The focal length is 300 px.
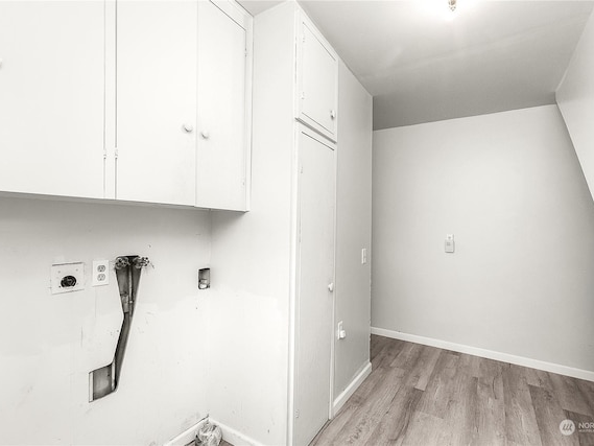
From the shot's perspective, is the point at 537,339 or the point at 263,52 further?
the point at 537,339

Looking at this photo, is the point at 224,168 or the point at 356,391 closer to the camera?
the point at 224,168

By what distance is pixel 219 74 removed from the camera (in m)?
1.60

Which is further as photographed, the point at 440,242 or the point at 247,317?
the point at 440,242

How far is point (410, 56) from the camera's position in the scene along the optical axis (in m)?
2.14

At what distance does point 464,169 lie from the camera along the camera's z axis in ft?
10.5

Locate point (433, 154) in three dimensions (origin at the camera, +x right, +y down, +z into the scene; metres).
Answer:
(1.56, -0.78, 3.36)

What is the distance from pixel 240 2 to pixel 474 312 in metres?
3.44

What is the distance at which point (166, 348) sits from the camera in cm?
172

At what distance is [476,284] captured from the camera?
3.13m

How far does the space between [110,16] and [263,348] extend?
1.70 m

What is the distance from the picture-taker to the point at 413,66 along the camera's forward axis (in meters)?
2.26

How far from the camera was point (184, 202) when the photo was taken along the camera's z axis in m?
1.43

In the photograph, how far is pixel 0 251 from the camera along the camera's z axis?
3.83 feet

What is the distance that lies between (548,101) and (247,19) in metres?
2.81

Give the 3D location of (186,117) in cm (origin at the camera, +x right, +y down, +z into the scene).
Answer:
(-53, -50, 143)

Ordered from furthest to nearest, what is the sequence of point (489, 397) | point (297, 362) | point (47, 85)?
1. point (489, 397)
2. point (297, 362)
3. point (47, 85)

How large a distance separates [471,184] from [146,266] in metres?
3.16

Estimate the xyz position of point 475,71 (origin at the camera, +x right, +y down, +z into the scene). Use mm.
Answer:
(1396, -1183, 2299)

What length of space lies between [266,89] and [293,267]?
104 centimetres

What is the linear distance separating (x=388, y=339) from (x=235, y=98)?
314 cm

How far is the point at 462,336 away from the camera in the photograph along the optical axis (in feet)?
10.5

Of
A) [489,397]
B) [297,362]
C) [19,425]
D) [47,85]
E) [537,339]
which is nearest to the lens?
[47,85]
